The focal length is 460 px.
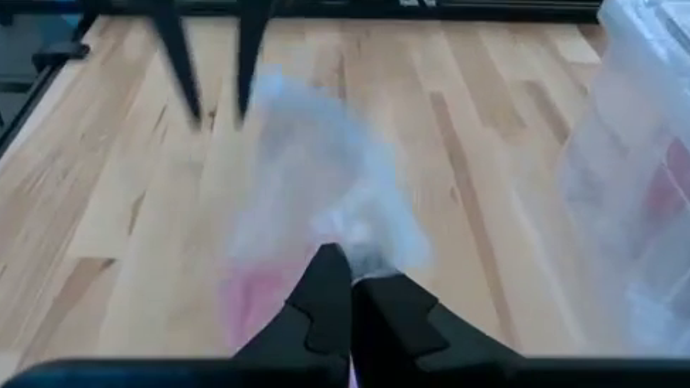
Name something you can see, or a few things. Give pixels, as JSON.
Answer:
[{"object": "crumpled clear plastic wrapper", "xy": [326, 187]}]

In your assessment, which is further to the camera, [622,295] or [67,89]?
[67,89]

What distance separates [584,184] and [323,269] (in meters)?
0.384

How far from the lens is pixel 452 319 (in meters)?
0.072

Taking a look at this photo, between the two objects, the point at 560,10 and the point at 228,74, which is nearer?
the point at 228,74

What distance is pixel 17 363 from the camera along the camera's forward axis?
26.1 cm

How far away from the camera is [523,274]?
1.123 ft

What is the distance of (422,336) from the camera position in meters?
0.066

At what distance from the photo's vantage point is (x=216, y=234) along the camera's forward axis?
344 mm

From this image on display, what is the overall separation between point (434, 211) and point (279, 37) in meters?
0.311

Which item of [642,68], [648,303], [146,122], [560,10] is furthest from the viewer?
[560,10]

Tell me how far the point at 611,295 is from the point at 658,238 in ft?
0.164

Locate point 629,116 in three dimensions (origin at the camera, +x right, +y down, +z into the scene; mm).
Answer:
(187, -51, 319)

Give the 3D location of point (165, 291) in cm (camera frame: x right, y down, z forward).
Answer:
(-12.4, 6.7, 30.6)

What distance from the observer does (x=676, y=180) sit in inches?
11.02

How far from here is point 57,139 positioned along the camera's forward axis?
1.324ft

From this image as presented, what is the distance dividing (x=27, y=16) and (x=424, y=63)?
0.507 metres

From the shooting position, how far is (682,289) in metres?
0.280
